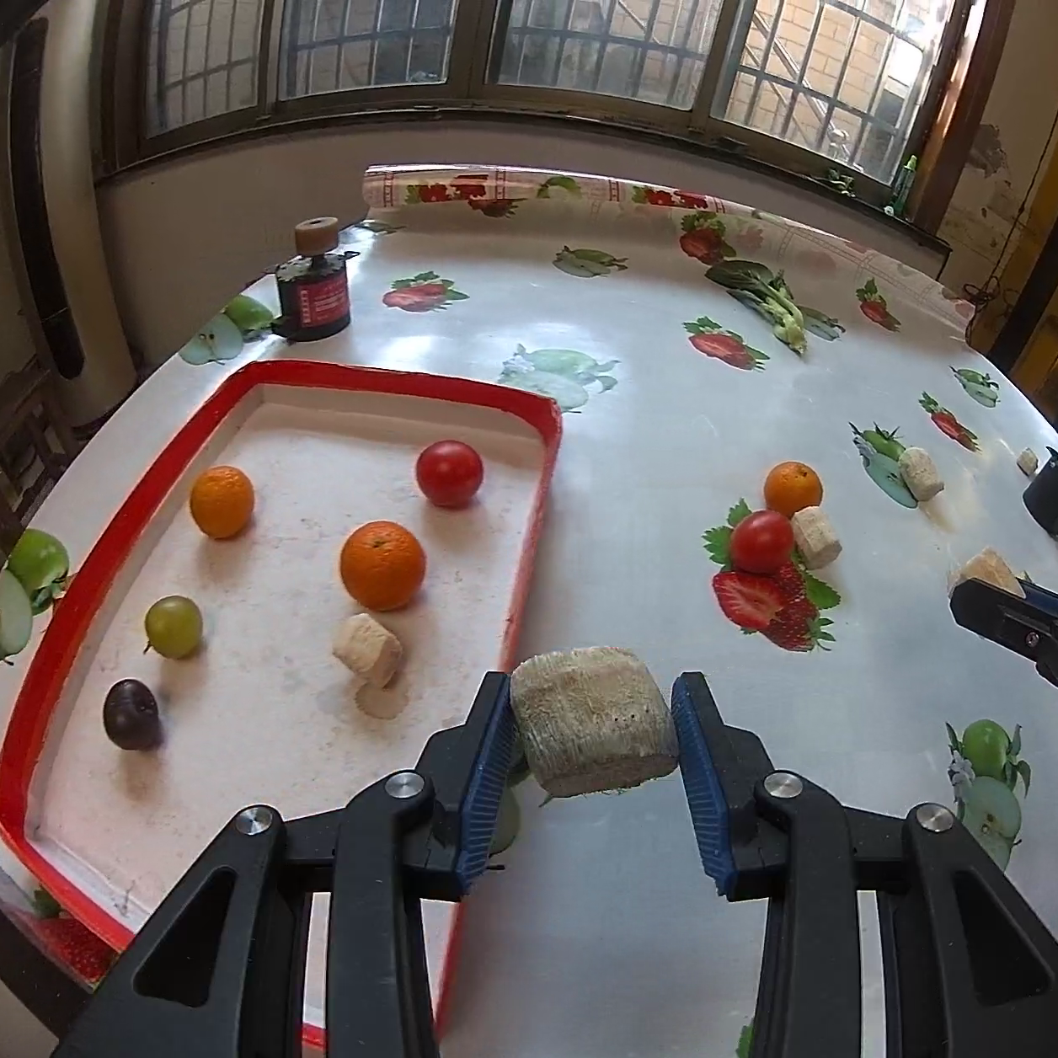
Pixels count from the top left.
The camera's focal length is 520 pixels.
To find the green grape at pixel <173, 624> in a copy of this photo rotated 180 degrees, should you look on the right or left?
right
Sweeping your eyes right to left across the picture, which one do you see second, the small beige chunk at pixel <368, 647> or the beige loofah chunk at pixel <591, 721>?
the small beige chunk
If the beige loofah chunk at pixel <591, 721> gets picked up only if it is not closer to the camera than the small beige chunk at pixel <368, 647>, does the beige loofah chunk at pixel <591, 721> get picked up?
no
If a tool must reach the beige loofah chunk at pixel <591, 721> from the side facing the green grape at pixel <173, 624>, is that right or left, from the camera's view?
left
To spot the red-labelled jar near the end of an edge-to-edge sweep of the photo, should the sweep begin at the left or right edge?
right
In a list sorted by increasing x-coordinate, would an object exactly at the image centre come after or before the red-labelled jar?
after
